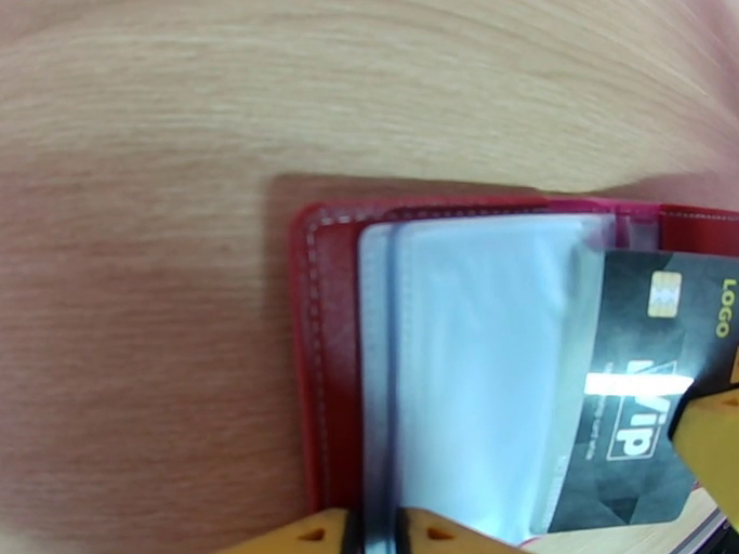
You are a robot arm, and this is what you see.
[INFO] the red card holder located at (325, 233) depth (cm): 7.2
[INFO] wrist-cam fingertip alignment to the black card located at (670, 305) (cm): right by 7.2; up by 4.1
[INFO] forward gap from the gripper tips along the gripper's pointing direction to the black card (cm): 2.4
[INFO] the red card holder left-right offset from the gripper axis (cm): left by 0.9
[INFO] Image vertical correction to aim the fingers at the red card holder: up
